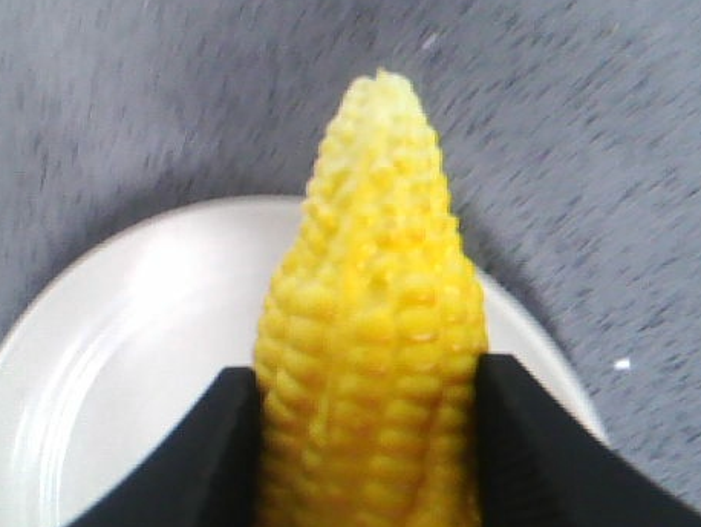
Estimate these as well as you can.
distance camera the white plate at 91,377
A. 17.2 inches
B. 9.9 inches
B. 9.9 inches
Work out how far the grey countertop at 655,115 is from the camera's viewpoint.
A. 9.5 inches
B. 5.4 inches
A. 9.5 inches
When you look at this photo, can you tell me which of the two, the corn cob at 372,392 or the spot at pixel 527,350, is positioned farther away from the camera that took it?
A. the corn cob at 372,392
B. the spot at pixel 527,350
B. the spot at pixel 527,350
